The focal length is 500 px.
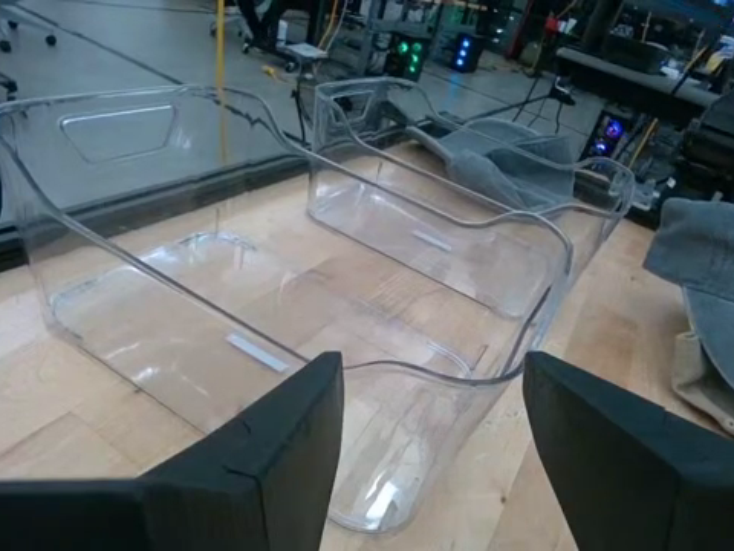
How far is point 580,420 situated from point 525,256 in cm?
42.5

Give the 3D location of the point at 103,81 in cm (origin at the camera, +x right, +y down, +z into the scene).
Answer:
(-152.3, -111.8, 289.5)

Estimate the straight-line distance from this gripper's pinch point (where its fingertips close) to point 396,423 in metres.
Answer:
0.173

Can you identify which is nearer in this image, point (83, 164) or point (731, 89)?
point (83, 164)

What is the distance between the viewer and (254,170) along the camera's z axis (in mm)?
465

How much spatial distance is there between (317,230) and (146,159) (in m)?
0.146

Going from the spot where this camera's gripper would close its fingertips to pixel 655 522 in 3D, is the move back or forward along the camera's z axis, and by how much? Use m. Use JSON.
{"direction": "back", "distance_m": 0.048}

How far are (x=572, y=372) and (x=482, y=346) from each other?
0.857 feet

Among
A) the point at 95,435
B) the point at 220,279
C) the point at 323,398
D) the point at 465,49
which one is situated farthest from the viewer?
the point at 465,49

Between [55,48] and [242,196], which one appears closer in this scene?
[242,196]

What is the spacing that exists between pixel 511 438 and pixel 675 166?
0.534 m

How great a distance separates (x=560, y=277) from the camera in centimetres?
43.4

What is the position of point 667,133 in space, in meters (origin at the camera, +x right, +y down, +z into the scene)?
(0.617, -0.290, 0.993)

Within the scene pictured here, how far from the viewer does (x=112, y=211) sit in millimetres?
356

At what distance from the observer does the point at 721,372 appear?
13.08 inches

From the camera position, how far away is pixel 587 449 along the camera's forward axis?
0.253 feet

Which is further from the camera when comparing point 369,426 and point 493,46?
point 493,46

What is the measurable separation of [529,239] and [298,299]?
0.290 meters

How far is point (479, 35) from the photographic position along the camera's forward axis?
3583mm

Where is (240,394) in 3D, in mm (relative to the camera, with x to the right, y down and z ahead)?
(-66, 63, 263)

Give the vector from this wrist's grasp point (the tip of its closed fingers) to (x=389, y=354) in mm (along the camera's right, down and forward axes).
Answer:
(1, 30, 207)

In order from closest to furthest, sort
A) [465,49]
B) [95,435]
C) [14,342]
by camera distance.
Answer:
[95,435] < [14,342] < [465,49]

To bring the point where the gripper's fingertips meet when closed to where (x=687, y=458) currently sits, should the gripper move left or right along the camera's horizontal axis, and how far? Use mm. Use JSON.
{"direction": "right", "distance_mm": 26}

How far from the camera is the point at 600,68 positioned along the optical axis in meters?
1.022

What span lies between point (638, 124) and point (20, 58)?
3.313 m

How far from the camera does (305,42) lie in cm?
346.9

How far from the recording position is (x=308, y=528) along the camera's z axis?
0.078 meters
